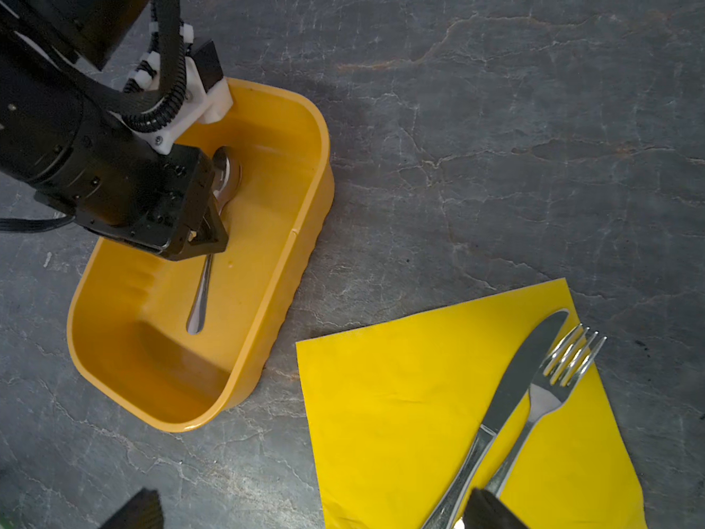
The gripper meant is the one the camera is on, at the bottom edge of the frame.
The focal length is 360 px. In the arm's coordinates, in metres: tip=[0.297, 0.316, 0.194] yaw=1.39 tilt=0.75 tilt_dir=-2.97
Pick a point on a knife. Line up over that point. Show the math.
Knife: pixel (534, 350)
Going straight down, the gripper lands at: (382, 434)
Gap right in the picture ~ 0.104 m
Gap up in the picture ~ 0.054 m
Picture right, in the arm's axes = (cos(yaw), sin(yaw)) = (cos(1.39), sin(1.39)) = (0.180, 0.984)
Picture up, in the arm's axes = (-sin(yaw), cos(yaw)) = (-0.984, 0.180)
Move = gap right * picture right + gap up * picture up = 0.104 * (0.180, 0.984) + 0.054 * (-0.984, 0.180) = (-0.034, 0.112) m
Target = tip + move = (0.297, 0.316) + (-0.034, 0.112) = (0.263, 0.428) m
Distance to move = sqrt((-0.034)**2 + 0.112**2) = 0.117 m
Lined up before moving (within 0.02 m)? 0.117 >= 0.02, so no
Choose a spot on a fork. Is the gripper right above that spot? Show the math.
Fork: pixel (558, 376)
Going straight down, the gripper lands at: (382, 434)
Gap right in the picture ~ 0.116 m
Gap up in the picture ~ 0.037 m
Picture right, in the arm's axes = (cos(yaw), sin(yaw)) = (cos(1.39), sin(1.39)) = (0.180, 0.984)
Picture up, in the arm's axes = (-sin(yaw), cos(yaw)) = (-0.984, 0.180)
Move = gap right * picture right + gap up * picture up = 0.116 * (0.180, 0.984) + 0.037 * (-0.984, 0.180) = (-0.016, 0.121) m
Target = tip + move = (0.297, 0.316) + (-0.016, 0.121) = (0.281, 0.437) m
Distance to move = sqrt((-0.016)**2 + 0.121**2) = 0.122 m
Lined up (within 0.02 m)? 0.122 >= 0.02, so no
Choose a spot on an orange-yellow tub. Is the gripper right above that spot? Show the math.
Orange-yellow tub: pixel (177, 376)
Going straight down, the gripper lands at: (382, 434)
Gap right in the picture ~ -0.181 m
Gap up in the picture ~ 0.042 m
Picture right, in the arm's axes = (cos(yaw), sin(yaw)) = (cos(1.39), sin(1.39)) = (0.180, 0.984)
Picture up, in the arm's axes = (-sin(yaw), cos(yaw)) = (-0.984, 0.180)
Move = gap right * picture right + gap up * picture up = -0.181 * (0.180, 0.984) + 0.042 * (-0.984, 0.180) = (-0.074, -0.171) m
Target = tip + move = (0.297, 0.316) + (-0.074, -0.171) = (0.223, 0.145) m
Distance to move = sqrt((-0.074)**2 + (-0.171)**2) = 0.186 m
Lined up (within 0.02 m)? 0.186 >= 0.02, so no
